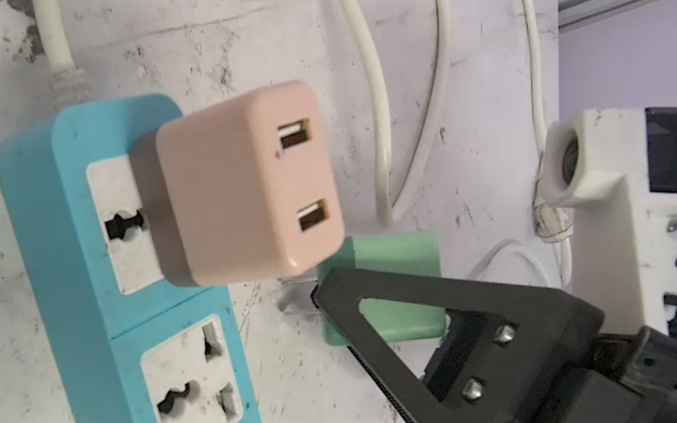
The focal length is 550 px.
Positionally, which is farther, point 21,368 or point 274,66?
point 274,66

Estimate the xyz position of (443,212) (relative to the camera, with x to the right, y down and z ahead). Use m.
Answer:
(0.064, 0.003, 0.405)

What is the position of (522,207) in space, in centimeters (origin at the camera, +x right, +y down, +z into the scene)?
(14.8, 0.2, 54.7)

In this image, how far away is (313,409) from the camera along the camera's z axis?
0.833ft

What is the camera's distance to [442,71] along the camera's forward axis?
16.20 inches

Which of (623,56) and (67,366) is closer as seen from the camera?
(67,366)

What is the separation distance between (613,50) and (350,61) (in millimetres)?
499

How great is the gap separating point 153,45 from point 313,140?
0.094 meters

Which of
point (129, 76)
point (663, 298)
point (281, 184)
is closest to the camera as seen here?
point (281, 184)

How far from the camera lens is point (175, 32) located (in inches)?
8.21

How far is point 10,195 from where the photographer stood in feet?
0.448

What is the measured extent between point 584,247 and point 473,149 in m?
0.214

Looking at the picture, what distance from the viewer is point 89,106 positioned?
13.5cm

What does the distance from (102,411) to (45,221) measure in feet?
0.174

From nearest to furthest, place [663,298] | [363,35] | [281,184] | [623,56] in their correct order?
[281,184], [663,298], [363,35], [623,56]

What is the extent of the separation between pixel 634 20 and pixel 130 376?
0.717 meters

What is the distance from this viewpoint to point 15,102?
147 mm

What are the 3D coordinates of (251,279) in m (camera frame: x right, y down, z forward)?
(-0.021, 0.015, 0.135)

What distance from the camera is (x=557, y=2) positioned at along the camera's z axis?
74.7 centimetres

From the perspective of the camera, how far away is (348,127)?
0.312 meters

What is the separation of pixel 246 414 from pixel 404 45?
0.266 m

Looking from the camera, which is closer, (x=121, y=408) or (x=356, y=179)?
(x=121, y=408)

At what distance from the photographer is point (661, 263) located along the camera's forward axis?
234mm
